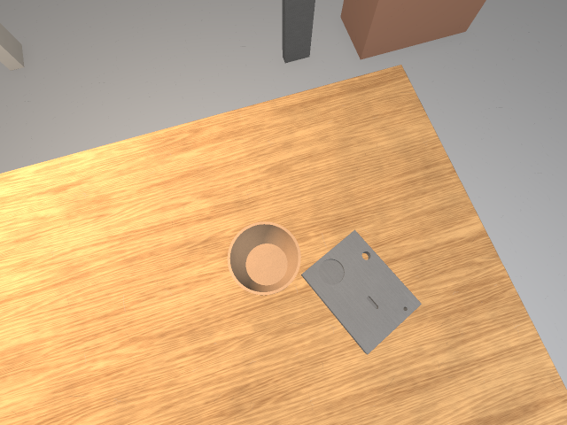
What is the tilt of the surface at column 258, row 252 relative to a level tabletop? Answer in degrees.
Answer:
1
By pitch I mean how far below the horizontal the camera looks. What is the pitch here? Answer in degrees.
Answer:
73
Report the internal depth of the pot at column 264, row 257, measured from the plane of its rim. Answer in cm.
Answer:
7.5
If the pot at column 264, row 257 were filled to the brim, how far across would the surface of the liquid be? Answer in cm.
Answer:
10.1
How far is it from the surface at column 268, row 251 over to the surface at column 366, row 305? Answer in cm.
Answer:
18.2
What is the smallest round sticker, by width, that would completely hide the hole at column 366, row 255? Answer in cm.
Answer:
1.4
